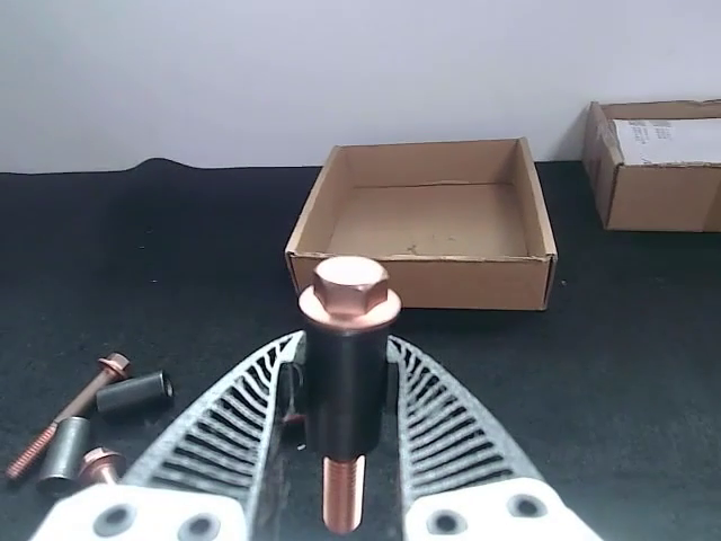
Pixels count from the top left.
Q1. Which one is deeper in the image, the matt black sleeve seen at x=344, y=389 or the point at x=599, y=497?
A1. the point at x=599, y=497

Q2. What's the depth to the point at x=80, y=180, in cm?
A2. approximately 52.6 centimetres

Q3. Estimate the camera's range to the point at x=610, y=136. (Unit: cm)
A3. approximately 34.6 centimetres

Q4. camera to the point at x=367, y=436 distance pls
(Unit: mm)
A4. approximately 127 millimetres

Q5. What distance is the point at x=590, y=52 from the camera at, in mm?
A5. approximately 375 millimetres

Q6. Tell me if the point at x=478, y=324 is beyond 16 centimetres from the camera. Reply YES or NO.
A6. YES

